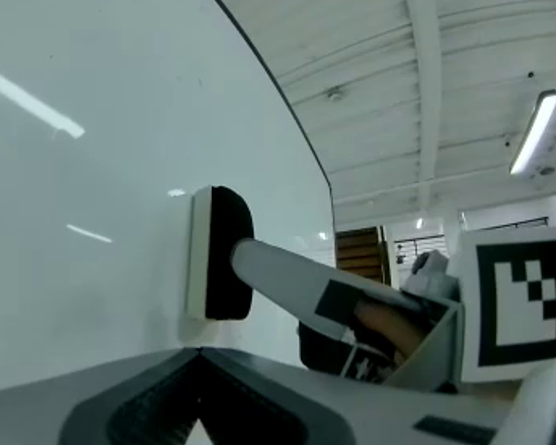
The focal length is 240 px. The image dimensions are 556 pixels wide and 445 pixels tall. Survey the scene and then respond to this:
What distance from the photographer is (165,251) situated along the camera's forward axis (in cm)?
16.6

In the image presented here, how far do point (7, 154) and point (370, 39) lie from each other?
7.219ft

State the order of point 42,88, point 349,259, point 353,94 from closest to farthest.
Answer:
point 42,88, point 353,94, point 349,259

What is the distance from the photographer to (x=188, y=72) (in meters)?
0.228

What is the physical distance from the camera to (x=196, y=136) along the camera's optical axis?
0.733 feet

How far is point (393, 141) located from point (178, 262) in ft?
9.852

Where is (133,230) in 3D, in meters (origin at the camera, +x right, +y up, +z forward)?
(-0.094, -0.005, 0.140)

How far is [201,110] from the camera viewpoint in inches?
9.41

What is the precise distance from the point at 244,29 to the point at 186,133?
5.659 feet

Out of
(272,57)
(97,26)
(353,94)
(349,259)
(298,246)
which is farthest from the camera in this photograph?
(349,259)

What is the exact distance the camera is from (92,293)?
10.7 centimetres

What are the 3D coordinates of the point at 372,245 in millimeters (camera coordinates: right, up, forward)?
(1709, -390, 4506)

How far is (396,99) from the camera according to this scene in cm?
216.3

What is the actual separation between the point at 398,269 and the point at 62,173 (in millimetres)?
5183

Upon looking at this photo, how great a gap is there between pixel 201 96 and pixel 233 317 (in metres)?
0.230

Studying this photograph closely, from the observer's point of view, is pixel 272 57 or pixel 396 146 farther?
pixel 396 146

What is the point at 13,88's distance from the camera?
2.82 inches

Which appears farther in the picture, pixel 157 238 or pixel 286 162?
pixel 286 162

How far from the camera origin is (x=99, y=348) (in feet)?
0.340

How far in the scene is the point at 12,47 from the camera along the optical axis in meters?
0.068

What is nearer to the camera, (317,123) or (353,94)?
(353,94)

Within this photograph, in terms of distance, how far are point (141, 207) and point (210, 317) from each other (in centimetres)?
9.7

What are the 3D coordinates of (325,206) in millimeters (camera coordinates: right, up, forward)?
(157, 53, 831)
